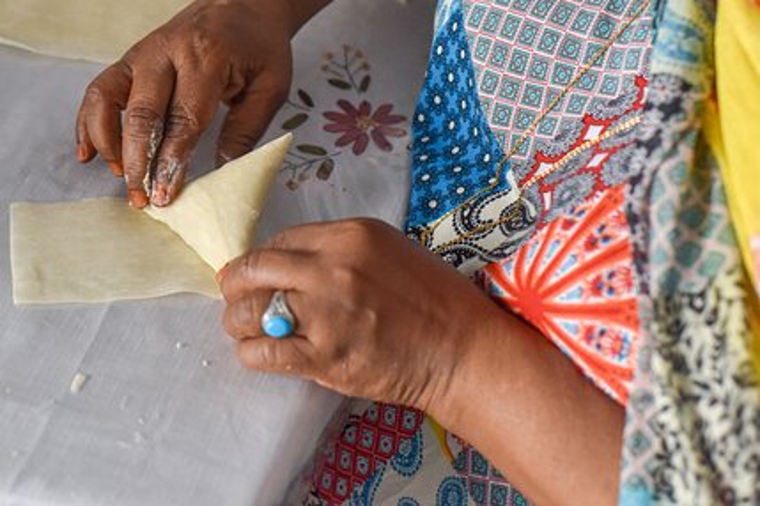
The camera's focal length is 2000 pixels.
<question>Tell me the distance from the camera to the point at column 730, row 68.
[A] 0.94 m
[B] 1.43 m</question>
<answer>[A] 0.94 m</answer>
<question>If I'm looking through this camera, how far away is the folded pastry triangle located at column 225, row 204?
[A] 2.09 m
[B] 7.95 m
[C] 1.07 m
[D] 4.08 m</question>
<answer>[C] 1.07 m</answer>
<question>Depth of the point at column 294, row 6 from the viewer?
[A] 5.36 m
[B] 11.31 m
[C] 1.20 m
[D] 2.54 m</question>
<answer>[C] 1.20 m</answer>
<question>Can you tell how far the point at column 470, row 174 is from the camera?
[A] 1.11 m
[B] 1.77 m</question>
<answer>[A] 1.11 m</answer>
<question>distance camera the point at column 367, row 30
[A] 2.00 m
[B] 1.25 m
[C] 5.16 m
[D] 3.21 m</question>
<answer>[B] 1.25 m</answer>
